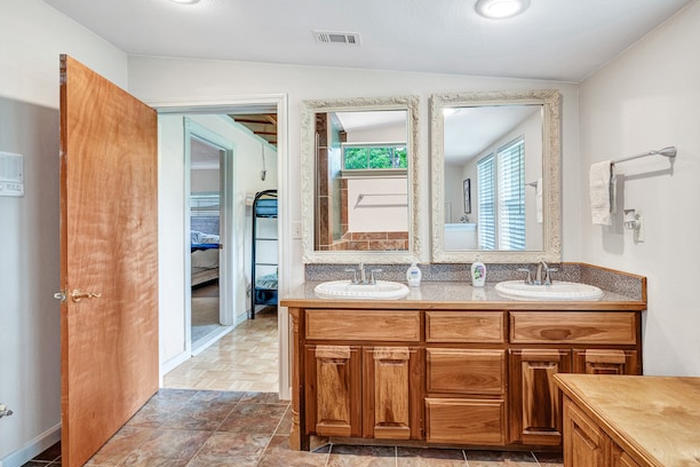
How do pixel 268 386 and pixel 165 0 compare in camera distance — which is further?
pixel 268 386

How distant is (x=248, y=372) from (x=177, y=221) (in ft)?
4.47

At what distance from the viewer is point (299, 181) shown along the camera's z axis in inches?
97.9

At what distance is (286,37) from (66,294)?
168 cm

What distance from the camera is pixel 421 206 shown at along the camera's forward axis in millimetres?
2426

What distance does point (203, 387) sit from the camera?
2.76 metres

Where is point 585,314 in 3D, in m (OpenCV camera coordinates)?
(1.14, 0.39, 1.83)

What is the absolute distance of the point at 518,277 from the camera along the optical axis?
2.40m

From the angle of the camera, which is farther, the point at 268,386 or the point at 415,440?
the point at 268,386

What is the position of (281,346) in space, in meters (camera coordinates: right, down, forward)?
(-0.45, 0.74, 2.52)

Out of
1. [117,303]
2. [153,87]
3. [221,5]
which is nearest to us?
[221,5]

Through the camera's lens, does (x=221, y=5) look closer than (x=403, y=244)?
Yes

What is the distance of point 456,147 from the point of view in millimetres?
2399

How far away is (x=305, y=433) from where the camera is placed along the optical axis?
196 cm

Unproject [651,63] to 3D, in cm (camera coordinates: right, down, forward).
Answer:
(139, -78, 174)

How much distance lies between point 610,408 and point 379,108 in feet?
6.35

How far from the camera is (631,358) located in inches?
71.9

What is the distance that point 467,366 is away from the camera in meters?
1.87

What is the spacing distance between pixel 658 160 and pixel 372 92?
1573mm

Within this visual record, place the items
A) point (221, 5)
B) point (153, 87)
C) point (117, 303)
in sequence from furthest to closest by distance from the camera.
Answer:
point (153, 87) → point (117, 303) → point (221, 5)

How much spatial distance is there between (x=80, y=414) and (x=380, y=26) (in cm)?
240

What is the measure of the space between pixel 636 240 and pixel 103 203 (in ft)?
8.95

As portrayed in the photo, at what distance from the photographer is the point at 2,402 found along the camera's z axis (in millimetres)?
1785
